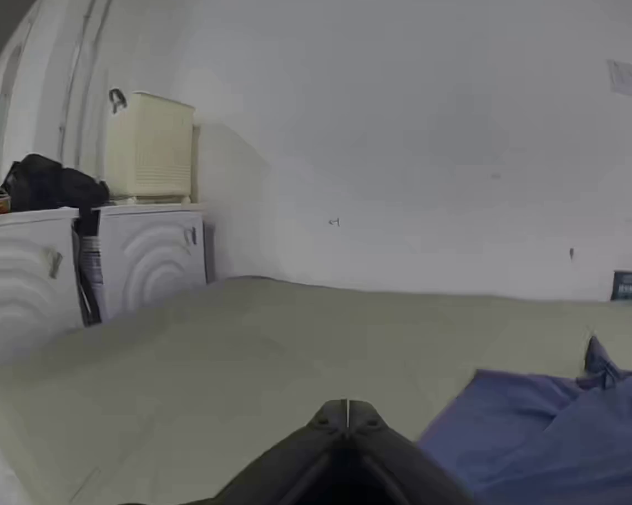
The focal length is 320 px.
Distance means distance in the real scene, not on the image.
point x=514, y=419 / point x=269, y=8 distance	183 centimeters
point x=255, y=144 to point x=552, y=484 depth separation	119 centimeters
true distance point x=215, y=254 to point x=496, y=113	141 centimeters
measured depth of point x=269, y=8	129 centimeters
